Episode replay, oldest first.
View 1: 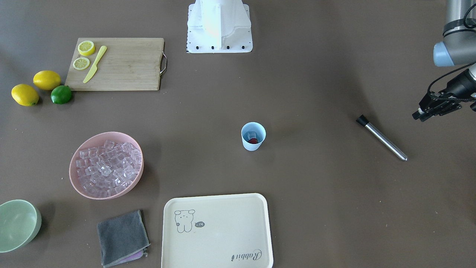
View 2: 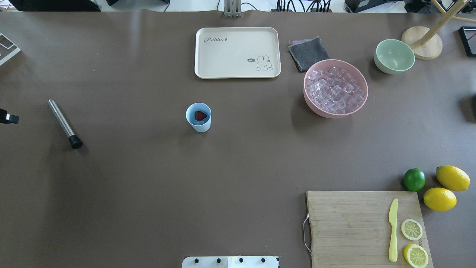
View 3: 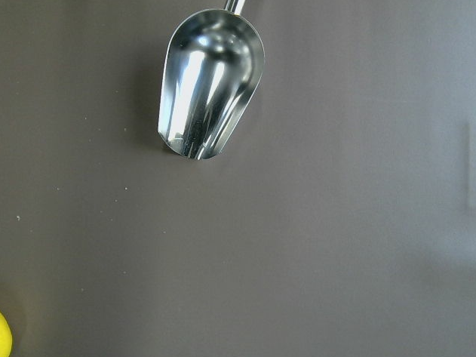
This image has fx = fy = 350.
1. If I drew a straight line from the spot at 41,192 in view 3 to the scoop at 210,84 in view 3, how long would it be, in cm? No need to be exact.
roughly 21 cm
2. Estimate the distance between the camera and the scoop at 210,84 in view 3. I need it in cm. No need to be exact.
roughly 36 cm
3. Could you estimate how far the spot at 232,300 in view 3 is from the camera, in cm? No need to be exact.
roughly 36 cm
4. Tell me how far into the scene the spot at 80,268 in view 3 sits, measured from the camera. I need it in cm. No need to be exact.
roughly 36 cm
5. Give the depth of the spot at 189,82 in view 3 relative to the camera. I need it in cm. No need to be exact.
roughly 36 cm
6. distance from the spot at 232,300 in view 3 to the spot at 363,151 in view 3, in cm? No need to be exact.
roughly 21 cm
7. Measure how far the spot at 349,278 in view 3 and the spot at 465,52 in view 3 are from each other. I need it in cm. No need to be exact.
roughly 29 cm
